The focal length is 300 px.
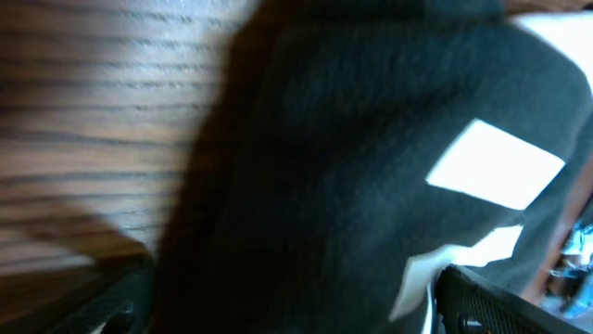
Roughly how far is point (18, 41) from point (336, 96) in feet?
0.219

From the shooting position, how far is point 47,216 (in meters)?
0.076

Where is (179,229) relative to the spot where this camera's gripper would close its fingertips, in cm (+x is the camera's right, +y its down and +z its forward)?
(-3.8, -1.4, 0.3)

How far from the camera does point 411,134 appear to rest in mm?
66

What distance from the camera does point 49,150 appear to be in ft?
0.234

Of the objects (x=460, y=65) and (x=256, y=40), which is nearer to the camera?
(x=460, y=65)

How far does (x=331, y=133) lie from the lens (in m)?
0.069

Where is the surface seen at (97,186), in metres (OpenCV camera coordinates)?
(-0.054, 0.005, 0.080)

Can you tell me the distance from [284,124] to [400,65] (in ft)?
0.094

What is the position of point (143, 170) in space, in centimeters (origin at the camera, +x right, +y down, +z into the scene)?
(-4.4, 0.1, 8.5)

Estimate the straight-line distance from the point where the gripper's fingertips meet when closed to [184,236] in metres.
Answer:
0.039

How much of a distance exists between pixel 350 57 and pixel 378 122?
16 millimetres

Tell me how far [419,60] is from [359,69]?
0.013 meters

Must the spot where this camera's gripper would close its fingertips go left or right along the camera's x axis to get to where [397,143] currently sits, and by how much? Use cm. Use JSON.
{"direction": "right", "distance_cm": 2.3}

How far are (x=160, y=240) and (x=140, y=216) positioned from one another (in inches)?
0.45

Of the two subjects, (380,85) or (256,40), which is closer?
(380,85)

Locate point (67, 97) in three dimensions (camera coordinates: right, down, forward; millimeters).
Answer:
(-54, -16, 69)

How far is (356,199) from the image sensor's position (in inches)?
2.62

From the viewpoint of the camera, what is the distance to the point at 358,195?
0.067 metres

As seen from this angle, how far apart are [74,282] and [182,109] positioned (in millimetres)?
59

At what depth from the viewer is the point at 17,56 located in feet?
0.202

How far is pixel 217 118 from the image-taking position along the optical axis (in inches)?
3.57

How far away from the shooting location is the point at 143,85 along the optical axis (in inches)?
3.01

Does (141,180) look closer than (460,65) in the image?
No
